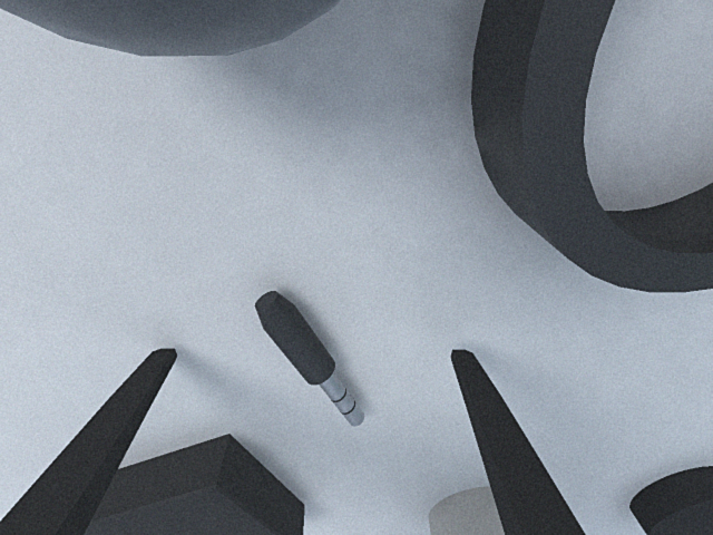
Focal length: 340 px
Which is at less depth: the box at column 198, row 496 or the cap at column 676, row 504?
The box is closest.
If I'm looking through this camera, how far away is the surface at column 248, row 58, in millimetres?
The depth is 70 millimetres.
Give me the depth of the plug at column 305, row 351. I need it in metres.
It's about 0.100 metres away.
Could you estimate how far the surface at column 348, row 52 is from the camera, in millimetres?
71 millimetres or so.
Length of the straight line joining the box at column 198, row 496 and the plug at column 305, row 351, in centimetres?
It comes to 7.1 centimetres.
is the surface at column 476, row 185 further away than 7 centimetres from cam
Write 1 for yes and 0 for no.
1
